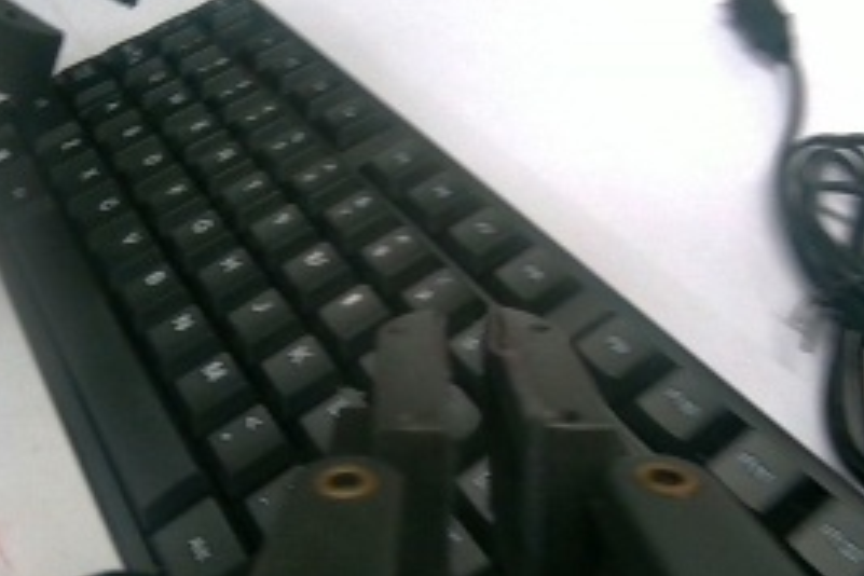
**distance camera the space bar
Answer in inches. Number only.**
6

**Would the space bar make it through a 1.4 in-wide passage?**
Yes.

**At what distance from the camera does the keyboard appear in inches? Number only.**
8

